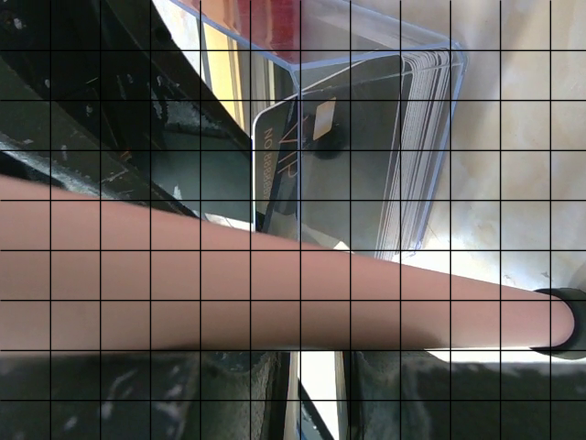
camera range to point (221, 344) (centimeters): 5.8
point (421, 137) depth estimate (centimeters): 13.1
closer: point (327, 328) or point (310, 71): point (327, 328)
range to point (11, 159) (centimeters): 12.0
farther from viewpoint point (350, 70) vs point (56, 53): point (56, 53)
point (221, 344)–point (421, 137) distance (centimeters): 10.2
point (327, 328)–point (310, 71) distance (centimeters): 7.1
